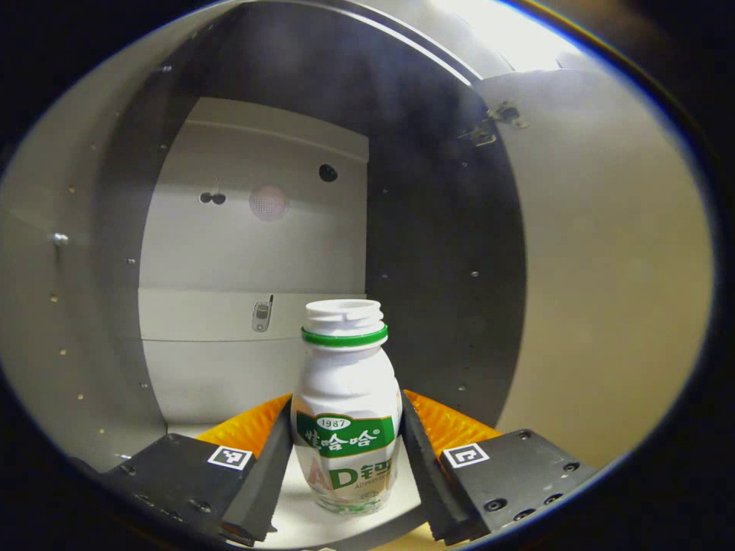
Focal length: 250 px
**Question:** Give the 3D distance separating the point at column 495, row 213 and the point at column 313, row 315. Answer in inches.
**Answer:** 9.7 in

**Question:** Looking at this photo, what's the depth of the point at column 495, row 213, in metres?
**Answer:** 0.247 m

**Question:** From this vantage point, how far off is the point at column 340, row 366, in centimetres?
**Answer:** 9.9 cm

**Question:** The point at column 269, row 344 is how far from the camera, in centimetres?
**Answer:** 32.1 cm

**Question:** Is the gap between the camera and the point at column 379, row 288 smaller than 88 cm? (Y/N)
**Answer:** Y

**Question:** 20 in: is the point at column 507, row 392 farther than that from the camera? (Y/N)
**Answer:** N

